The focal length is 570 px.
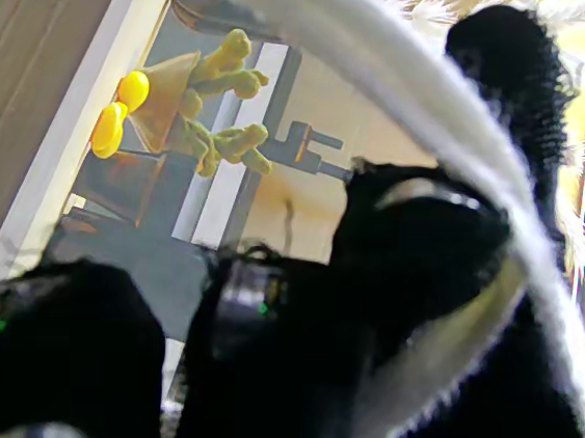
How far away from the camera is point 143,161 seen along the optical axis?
1.689 feet

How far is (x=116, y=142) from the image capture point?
0.512 meters

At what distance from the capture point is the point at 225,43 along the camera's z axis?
1.774ft

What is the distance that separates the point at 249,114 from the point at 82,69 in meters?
0.159

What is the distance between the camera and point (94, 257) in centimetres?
50.0

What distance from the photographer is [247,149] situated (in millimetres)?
530

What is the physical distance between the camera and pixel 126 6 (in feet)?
1.741

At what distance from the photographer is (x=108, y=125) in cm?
51.3

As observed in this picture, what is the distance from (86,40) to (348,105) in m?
0.252

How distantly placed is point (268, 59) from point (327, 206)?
0.506 feet

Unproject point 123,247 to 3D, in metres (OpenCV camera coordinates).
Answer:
(-0.149, 0.024, 0.505)

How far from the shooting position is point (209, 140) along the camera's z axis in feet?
1.725

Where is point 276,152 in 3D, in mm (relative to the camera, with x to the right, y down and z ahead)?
(-14, -64, 534)

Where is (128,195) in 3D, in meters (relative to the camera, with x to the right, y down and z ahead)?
(-0.147, -0.022, 0.509)

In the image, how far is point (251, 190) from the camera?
52.8 cm
